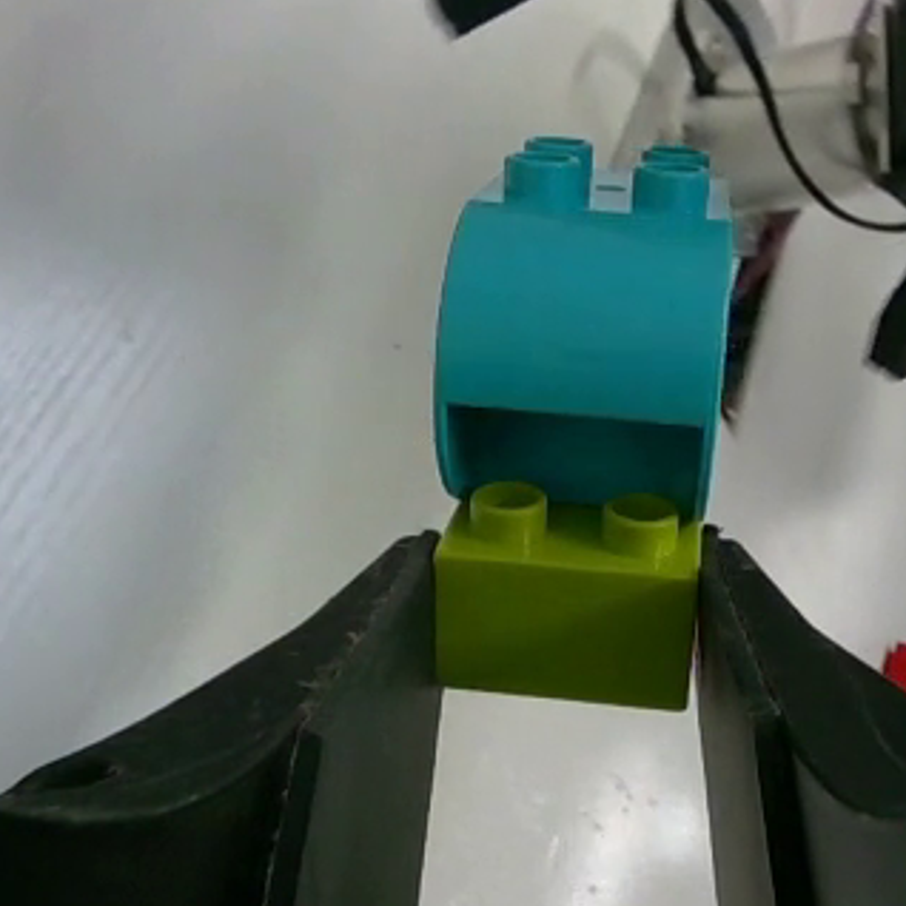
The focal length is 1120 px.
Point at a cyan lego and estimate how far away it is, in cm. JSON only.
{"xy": [585, 283], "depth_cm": 12.3}
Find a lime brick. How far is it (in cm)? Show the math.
Location: (565, 602)
Endpoints: (555, 695), (574, 505)
Size in pixels = √((574 - 555)² + (695 - 505)²) = 191 px
Actual size ≈ 2.3 cm
Distance = focal length · actual size / size in pixels = 1120 · 2.3 / 191 = 13.5 cm
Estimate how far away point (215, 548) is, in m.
0.274
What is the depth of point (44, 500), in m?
0.239
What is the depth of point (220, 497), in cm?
27.7
